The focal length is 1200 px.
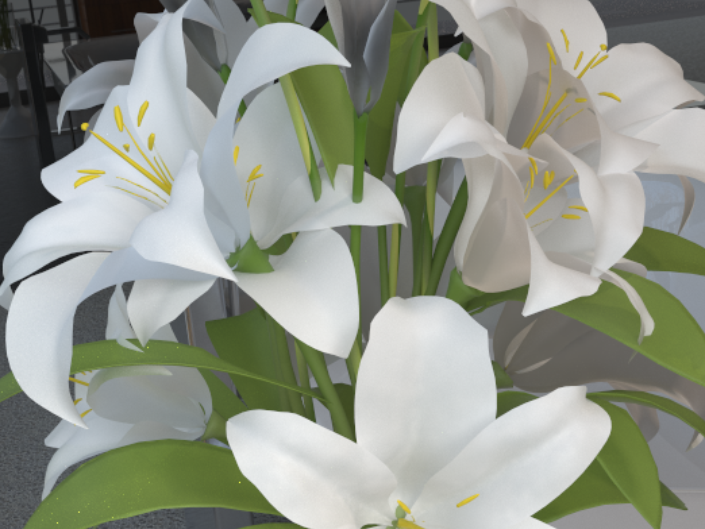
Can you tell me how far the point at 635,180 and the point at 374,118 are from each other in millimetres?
158

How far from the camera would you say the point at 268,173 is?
0.66 meters

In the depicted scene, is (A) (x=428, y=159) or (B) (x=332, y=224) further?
(B) (x=332, y=224)

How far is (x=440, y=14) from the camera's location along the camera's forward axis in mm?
4158

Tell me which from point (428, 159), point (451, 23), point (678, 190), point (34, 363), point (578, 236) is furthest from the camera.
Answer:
point (451, 23)

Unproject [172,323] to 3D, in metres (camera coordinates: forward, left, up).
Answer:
(1.90, 0.29, -0.09)

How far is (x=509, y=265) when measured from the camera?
1.90ft

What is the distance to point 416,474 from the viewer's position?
0.62 m

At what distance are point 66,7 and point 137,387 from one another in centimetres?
330

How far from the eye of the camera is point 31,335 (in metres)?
0.53

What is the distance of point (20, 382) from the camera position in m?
0.52

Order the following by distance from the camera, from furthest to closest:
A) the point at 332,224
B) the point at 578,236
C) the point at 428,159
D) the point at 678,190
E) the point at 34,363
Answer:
the point at 678,190, the point at 578,236, the point at 332,224, the point at 428,159, the point at 34,363

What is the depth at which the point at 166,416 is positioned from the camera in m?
0.72

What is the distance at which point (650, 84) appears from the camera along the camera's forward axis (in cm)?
67

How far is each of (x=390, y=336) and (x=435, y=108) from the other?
0.11 m

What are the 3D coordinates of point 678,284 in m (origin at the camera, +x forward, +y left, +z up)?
(2.65, -0.72, -0.04)

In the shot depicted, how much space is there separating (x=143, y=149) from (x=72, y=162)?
44mm

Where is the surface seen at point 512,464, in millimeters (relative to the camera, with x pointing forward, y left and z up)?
(575, -77, -97)

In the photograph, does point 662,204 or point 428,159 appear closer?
point 428,159

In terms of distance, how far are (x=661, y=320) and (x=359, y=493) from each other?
17cm

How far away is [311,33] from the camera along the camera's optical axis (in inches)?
21.2

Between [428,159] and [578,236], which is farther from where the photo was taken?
[578,236]

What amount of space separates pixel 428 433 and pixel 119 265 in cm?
18
